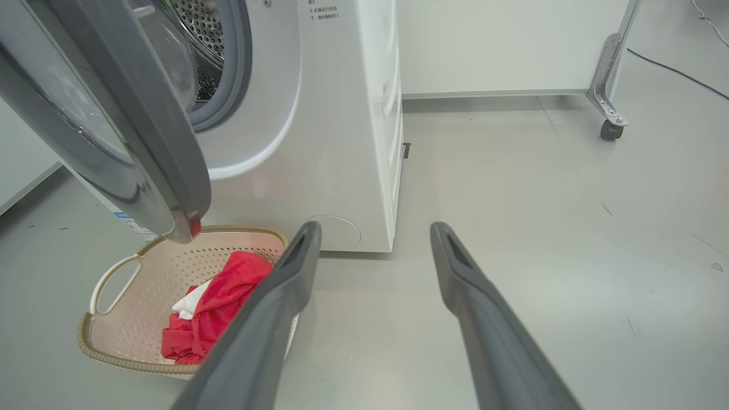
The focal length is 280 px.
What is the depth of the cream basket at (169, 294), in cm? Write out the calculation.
Actual span ~ 24.3 cm
Edge pixels: (117, 366), (220, 226)
Apparent span = sqrt((220 - 117)**2 + (366 - 226)**2) = 174 px
Distance from the camera = focal length * actual span / apparent span = 280 * 24.3 / 174 = 39.1 cm
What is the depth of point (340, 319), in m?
0.498
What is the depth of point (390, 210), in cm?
51.7
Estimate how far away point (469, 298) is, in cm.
7.9
